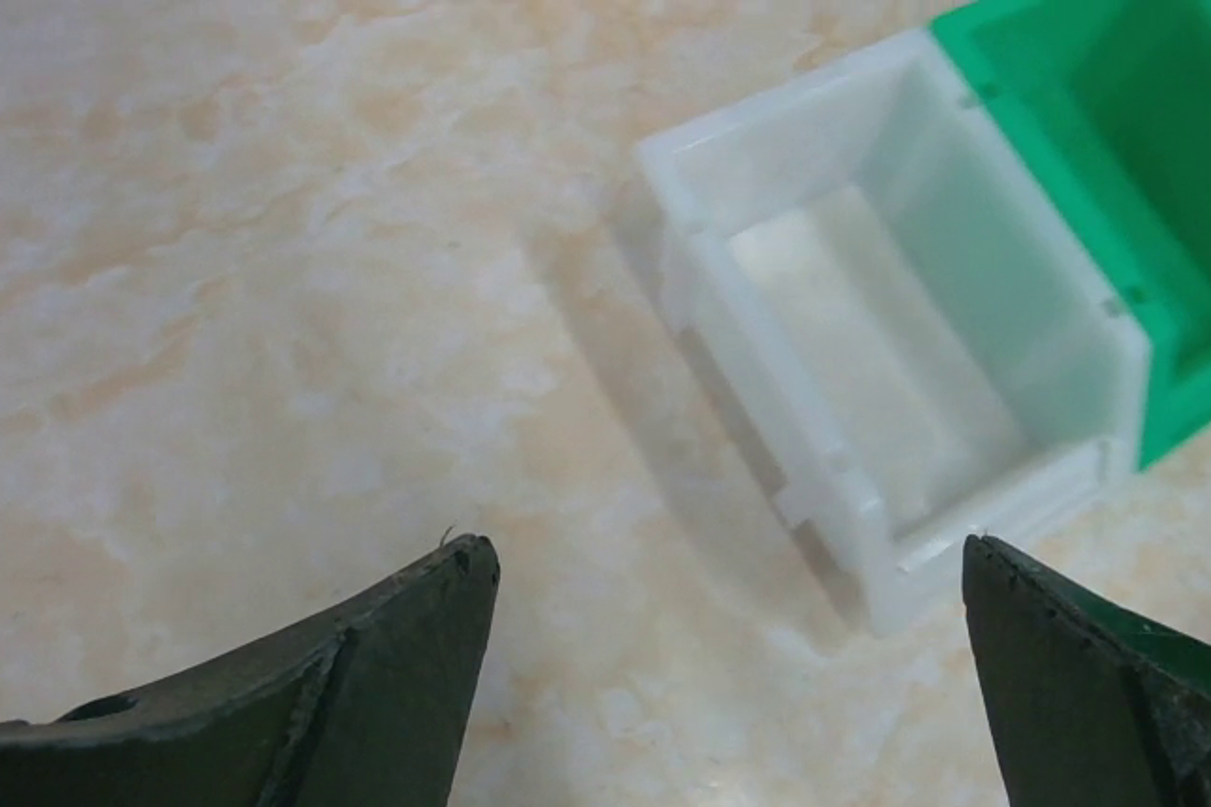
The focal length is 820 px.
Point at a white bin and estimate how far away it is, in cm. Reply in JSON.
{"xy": [886, 286], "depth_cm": 34.7}
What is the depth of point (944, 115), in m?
0.288
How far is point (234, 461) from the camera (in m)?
0.299
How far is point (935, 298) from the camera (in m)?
0.347
